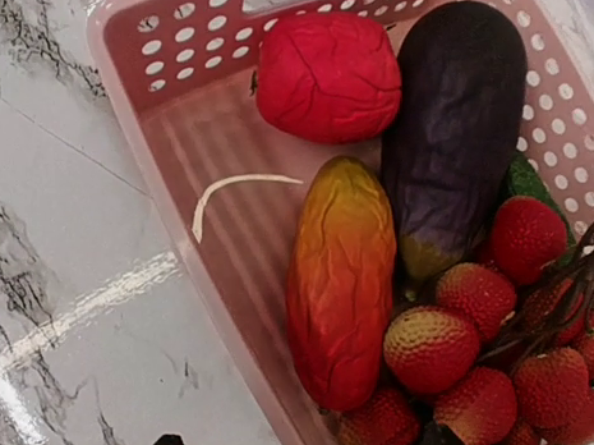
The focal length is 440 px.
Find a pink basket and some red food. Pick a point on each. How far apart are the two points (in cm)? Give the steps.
Pink basket: at (173, 37), depth ~ 16.2 cm
Red food: at (328, 77), depth ~ 16.9 cm
Gap in the image plane ~ 6.5 cm
Depth gap = 16.9 - 16.2 = 0.7 cm
Distance = sqrt(gap in the image plane**2 + depth gap**2) = sqrt(6.5**2 + 0.7**2) = 6.5 cm
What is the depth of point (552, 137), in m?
0.21
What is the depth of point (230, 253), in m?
0.21
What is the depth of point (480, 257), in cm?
19.3
